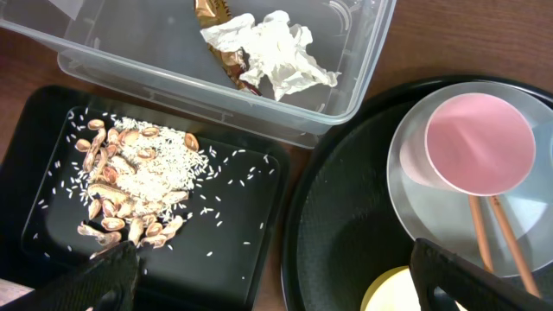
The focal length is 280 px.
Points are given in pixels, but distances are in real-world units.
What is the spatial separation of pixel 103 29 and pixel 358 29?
29.7 cm

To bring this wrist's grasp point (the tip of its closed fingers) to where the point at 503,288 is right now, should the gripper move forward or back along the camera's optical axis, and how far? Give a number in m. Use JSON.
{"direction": "back", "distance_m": 0.034}

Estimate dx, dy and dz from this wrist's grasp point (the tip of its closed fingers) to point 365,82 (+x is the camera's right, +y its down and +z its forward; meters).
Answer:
(0.064, -0.087, 0.106)

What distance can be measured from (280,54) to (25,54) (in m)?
0.313

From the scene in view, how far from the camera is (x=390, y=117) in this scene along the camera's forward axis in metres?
0.301

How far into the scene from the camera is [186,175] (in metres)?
0.300

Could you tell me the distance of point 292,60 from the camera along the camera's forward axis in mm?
270

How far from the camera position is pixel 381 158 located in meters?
0.295

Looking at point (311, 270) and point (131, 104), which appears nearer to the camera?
point (311, 270)

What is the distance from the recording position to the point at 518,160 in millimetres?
206

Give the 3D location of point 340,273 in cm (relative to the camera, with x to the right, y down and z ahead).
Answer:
(6.3, 11.7, 27.9)

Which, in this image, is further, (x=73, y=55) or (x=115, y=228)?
(x=115, y=228)

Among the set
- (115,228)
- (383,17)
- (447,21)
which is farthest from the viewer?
(447,21)

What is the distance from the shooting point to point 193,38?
323mm

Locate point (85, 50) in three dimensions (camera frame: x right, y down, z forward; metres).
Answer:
(-0.148, -0.082, 0.215)

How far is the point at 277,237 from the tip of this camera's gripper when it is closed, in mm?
198

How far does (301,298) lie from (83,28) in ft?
1.256

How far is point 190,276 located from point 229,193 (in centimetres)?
9.3

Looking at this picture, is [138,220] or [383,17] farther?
[138,220]

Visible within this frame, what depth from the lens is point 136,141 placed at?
1.007 ft

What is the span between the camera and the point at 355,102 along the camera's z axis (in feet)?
0.653

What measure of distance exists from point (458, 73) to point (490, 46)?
51mm

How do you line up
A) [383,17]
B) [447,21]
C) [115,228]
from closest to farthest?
[383,17] < [115,228] < [447,21]

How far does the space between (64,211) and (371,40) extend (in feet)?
1.133

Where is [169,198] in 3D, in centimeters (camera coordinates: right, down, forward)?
(-11.4, 4.4, 29.6)

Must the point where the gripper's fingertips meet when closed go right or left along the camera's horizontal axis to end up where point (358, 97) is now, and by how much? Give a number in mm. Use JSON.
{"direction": "right", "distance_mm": 58}

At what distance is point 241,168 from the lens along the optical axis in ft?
0.986
